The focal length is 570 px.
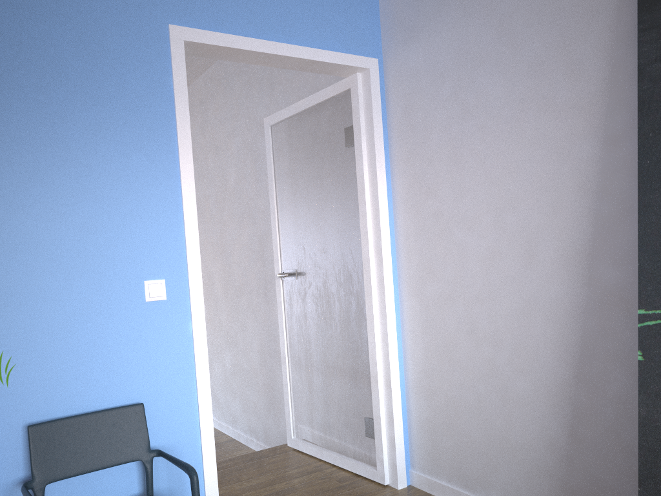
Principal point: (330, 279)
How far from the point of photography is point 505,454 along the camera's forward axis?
2356mm

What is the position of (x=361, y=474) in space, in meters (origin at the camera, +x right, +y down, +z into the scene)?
(0.17, 1.03, 3.03)

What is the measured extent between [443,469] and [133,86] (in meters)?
2.13

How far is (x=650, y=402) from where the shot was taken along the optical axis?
65.6 inches

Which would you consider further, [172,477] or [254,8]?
[254,8]

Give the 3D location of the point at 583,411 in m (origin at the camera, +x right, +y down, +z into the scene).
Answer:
(0.90, 0.47, 2.04)

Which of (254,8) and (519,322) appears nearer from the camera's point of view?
(519,322)

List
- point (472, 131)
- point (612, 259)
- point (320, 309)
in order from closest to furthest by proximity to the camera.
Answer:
point (612, 259) < point (472, 131) < point (320, 309)

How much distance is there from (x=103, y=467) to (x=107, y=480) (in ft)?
0.38

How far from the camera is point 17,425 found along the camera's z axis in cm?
196

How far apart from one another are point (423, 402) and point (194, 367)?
1127 mm

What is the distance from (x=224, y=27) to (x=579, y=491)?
2.29m

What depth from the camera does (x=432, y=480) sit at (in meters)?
2.74

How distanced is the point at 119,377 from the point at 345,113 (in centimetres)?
169

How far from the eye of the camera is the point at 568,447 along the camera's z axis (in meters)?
2.10

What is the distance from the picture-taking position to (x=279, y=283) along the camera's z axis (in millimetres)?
3564

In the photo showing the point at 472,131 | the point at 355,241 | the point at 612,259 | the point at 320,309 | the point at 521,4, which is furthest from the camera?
the point at 320,309

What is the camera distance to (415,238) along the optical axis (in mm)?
2727

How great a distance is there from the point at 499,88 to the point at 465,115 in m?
0.19

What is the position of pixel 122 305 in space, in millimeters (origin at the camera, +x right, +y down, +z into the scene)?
(-784, 99, 2153)

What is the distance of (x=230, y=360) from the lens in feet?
15.8

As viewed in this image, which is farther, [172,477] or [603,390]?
[172,477]

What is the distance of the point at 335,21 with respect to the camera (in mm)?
2685
